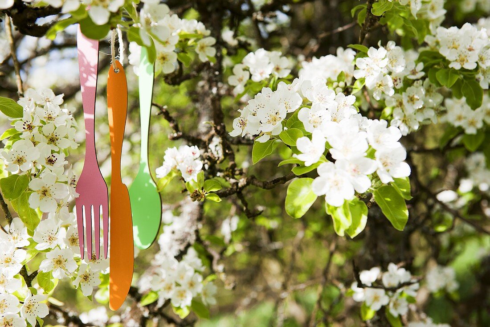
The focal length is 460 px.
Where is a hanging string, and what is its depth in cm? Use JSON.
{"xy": [113, 50], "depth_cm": 30.3}
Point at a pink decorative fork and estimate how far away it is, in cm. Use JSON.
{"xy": [91, 169], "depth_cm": 31.1}
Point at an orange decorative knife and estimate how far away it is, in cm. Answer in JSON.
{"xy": [119, 192], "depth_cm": 30.8}
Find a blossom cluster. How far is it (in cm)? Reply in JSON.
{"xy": [331, 130], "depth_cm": 27.6}
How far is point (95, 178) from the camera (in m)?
0.310
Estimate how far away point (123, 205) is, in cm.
30.9
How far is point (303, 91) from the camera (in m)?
0.319
